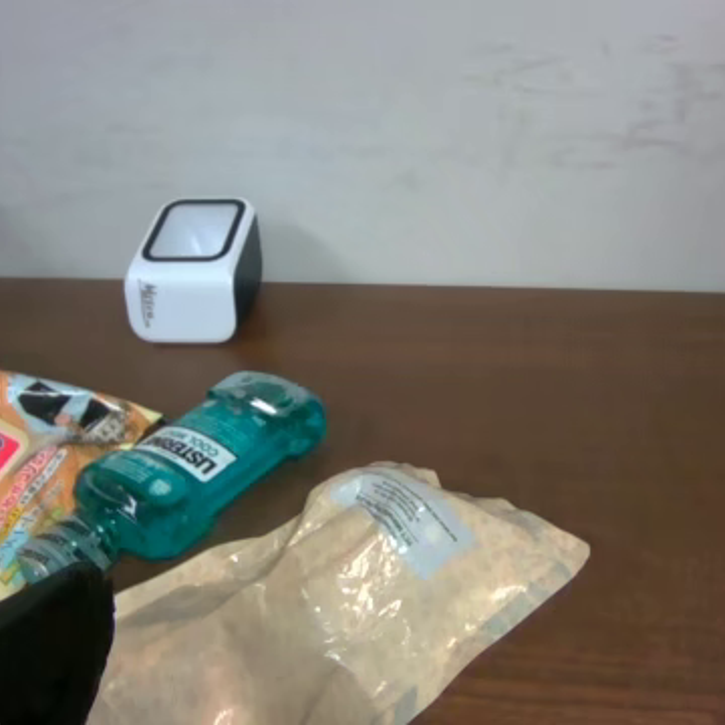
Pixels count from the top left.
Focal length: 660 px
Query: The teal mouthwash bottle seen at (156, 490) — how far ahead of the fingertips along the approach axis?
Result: 19.4 centimetres.
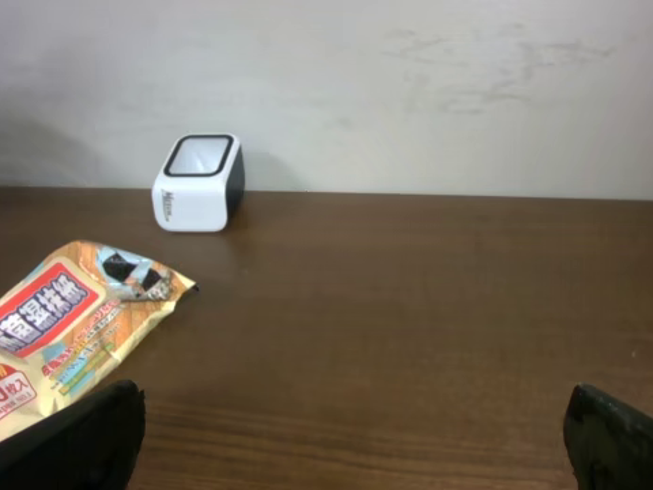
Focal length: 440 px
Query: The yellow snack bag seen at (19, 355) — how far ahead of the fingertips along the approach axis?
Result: 16.8 centimetres.
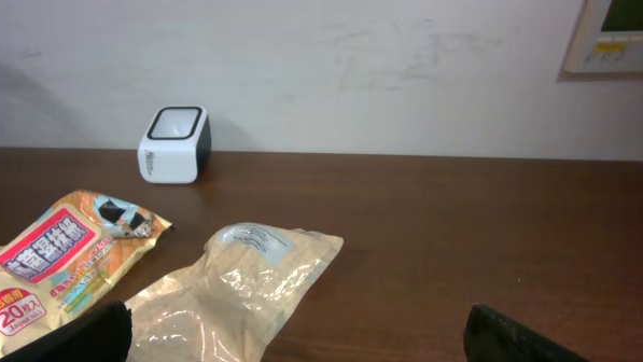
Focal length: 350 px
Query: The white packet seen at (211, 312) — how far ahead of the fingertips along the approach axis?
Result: 14.8 centimetres.
